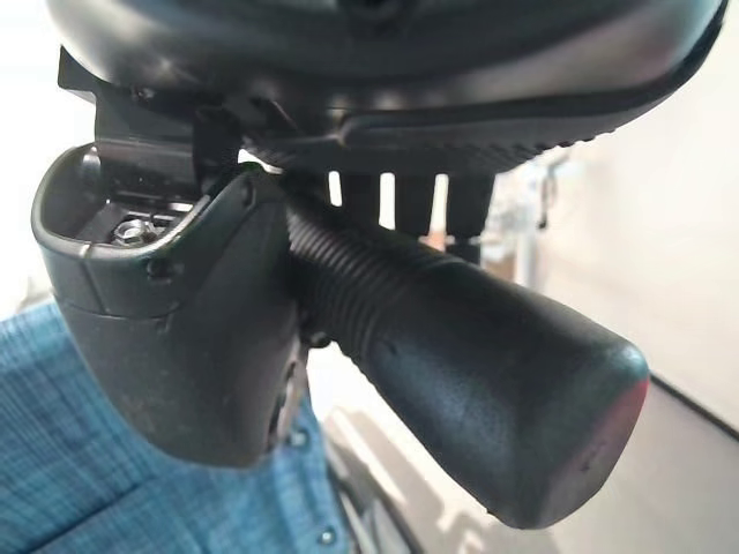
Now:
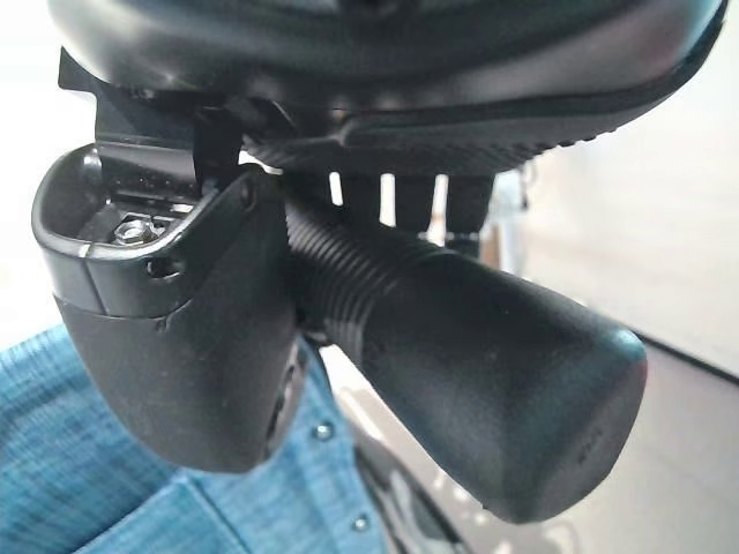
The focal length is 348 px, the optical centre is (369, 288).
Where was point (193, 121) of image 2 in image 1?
on the gripper
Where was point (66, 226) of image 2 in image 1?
on the gripper
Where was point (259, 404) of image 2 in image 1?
on the gripper
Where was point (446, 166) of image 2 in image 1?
on the gripper
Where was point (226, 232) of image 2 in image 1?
on the gripper
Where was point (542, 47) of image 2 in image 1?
on the gripper
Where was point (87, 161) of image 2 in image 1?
on the gripper
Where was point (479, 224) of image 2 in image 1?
on the gripper
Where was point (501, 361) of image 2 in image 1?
on the gripper
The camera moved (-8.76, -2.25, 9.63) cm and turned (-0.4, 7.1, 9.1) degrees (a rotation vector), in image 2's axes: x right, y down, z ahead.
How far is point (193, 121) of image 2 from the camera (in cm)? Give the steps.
In image 1: it moves with the camera, so can't triangulate
Depth by eye ≈ 6.1 cm
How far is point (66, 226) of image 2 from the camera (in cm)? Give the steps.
In image 1: it moves with the camera, so can't triangulate
Depth by eye ≈ 6.1 cm
